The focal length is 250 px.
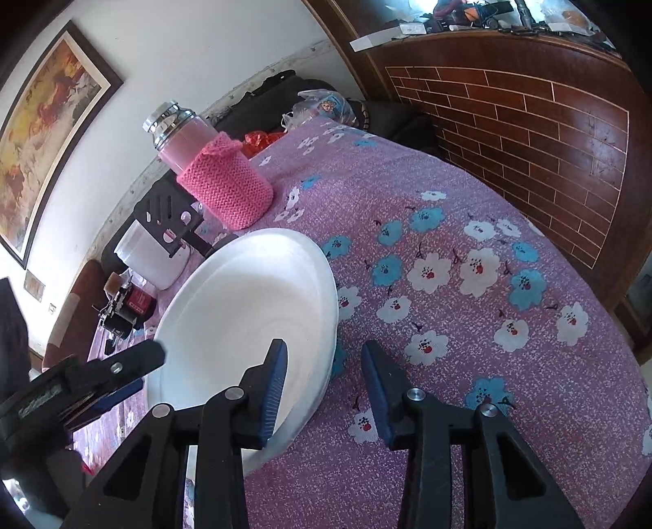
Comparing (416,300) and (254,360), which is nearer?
(416,300)

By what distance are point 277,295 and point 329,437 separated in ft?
0.308

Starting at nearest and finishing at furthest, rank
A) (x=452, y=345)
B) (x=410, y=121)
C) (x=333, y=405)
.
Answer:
(x=452, y=345) < (x=333, y=405) < (x=410, y=121)

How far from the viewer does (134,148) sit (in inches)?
42.22

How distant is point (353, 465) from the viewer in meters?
0.099

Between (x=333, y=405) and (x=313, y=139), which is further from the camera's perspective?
(x=313, y=139)

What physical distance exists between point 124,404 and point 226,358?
0.249 meters

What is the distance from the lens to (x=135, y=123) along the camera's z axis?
976 millimetres

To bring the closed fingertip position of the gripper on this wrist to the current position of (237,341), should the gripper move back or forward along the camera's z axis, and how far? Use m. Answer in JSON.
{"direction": "forward", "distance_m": 0.037}

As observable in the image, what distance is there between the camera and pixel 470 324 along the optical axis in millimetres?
102

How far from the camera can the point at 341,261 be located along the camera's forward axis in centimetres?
17.2

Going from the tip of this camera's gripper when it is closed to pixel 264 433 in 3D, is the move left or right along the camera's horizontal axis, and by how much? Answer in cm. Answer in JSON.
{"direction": "left", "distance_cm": 1.9}

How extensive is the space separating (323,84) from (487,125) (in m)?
0.945

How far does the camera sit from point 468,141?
646mm

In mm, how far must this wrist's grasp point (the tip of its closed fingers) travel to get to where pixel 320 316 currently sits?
41

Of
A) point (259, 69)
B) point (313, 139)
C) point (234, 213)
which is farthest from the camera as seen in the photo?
point (259, 69)

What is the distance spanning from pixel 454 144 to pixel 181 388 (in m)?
1.015

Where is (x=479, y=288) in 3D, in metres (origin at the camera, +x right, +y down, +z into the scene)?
(0.078, 0.004, 0.106)

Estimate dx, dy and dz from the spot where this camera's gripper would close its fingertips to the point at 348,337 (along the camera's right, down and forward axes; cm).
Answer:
(1.4, -0.4, 1.0)

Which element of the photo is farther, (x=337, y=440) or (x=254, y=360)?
(x=254, y=360)

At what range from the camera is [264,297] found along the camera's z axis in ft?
0.550

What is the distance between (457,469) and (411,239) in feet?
0.424

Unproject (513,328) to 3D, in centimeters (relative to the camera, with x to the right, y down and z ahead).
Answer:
(8.7, 2.2, 8.7)

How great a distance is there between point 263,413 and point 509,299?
11.5 cm

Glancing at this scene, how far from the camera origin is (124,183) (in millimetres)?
1173

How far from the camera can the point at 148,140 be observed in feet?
3.561

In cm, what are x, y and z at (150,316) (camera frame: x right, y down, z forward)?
(-25.9, 5.4, 31.3)
